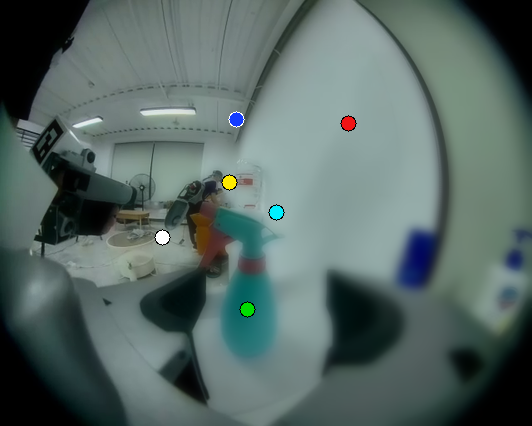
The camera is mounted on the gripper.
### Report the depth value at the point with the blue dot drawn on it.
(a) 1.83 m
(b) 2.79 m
b

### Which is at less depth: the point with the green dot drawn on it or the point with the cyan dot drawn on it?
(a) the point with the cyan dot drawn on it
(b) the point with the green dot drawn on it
b

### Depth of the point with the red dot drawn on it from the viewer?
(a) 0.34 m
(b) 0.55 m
a

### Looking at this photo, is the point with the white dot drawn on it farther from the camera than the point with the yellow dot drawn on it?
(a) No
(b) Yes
a

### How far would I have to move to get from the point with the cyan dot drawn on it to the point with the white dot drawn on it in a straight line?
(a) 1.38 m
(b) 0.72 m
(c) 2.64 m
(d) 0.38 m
c

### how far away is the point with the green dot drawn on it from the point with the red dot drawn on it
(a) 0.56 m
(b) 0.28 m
a

